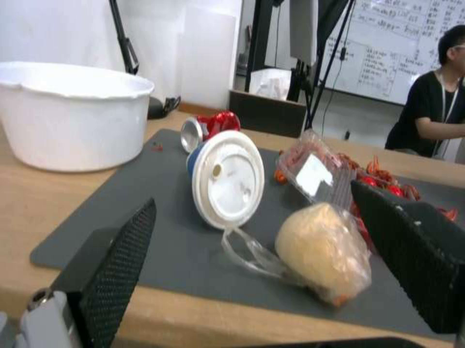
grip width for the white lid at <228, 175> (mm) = 87
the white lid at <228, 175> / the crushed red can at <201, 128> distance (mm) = 194
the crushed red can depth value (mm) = 441
